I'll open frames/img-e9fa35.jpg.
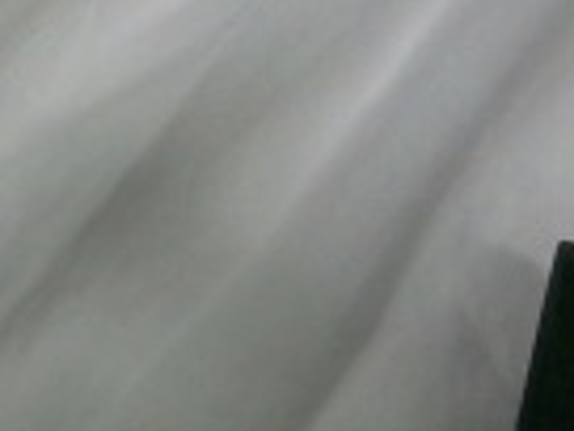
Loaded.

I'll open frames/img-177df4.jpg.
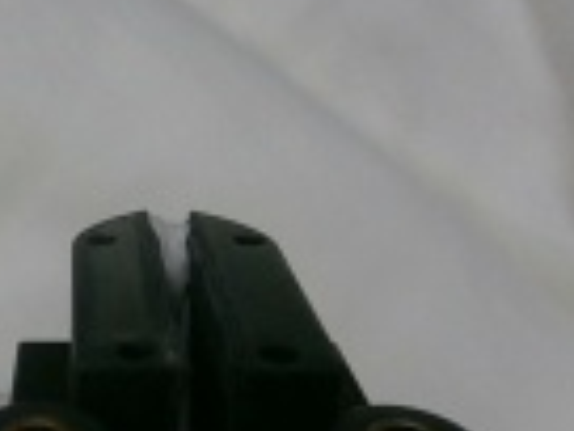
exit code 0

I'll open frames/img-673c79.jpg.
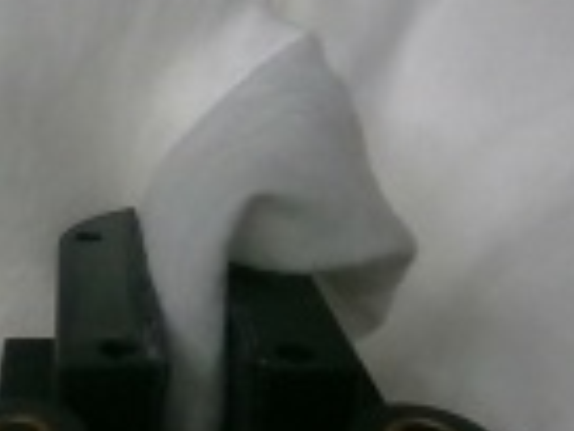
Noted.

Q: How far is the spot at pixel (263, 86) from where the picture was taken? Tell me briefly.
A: The camera is 12.1 cm from the spot at pixel (263, 86).
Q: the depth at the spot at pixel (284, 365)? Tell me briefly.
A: The spot at pixel (284, 365) sits about 7.7 cm away.
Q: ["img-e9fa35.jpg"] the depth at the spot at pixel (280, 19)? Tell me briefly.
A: 15.1 cm from the camera.
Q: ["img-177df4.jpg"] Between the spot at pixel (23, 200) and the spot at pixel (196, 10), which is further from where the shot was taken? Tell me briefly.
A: The spot at pixel (196, 10), I'd say.
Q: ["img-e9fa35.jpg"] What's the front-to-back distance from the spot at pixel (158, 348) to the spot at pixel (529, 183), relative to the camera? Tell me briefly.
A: Estimated 2.1 cm.
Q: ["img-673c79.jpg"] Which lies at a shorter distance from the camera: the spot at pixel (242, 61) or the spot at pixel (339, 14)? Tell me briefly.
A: I'd say the spot at pixel (242, 61).
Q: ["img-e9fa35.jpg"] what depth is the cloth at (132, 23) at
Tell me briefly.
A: Somewhere near 15.1 cm.
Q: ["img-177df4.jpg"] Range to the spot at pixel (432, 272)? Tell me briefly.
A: About 21.3 cm from the camera.
